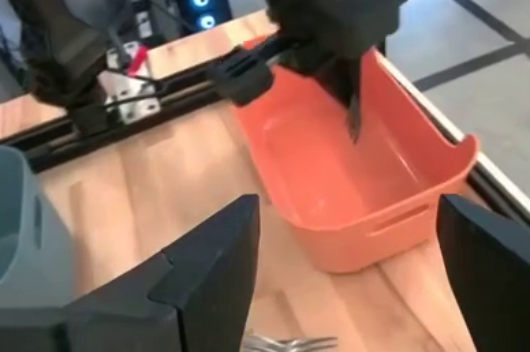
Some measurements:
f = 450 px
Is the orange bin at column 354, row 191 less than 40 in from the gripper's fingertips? Yep
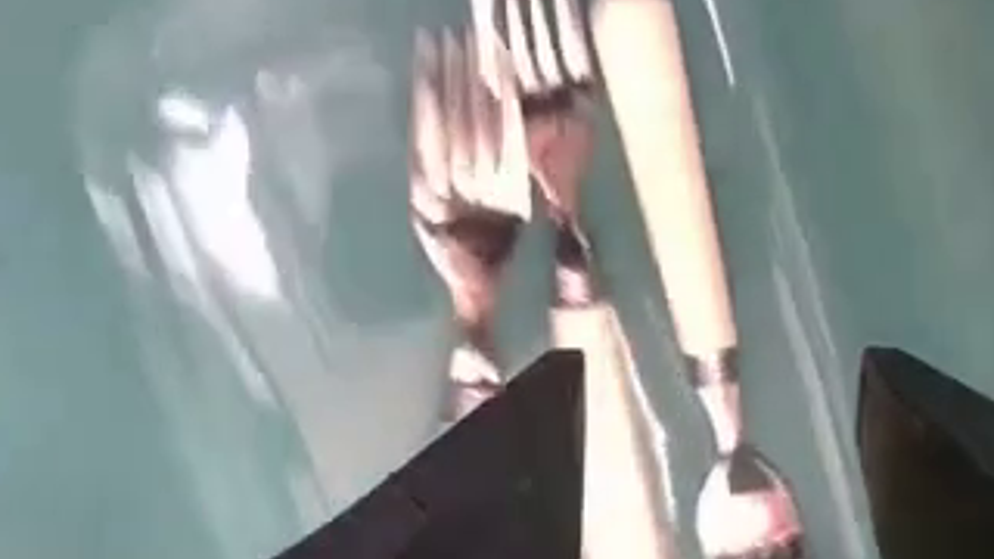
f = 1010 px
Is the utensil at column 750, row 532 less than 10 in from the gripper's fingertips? Yep
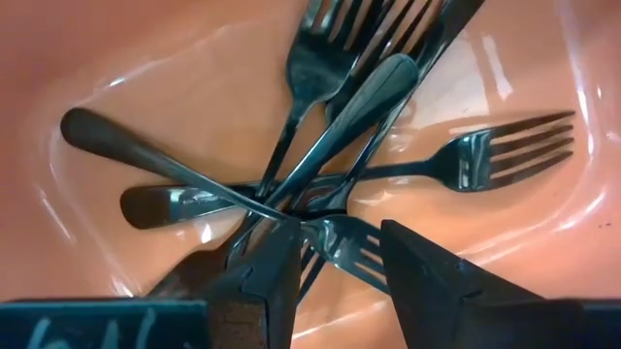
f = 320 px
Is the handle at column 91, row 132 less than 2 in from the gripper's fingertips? Nope
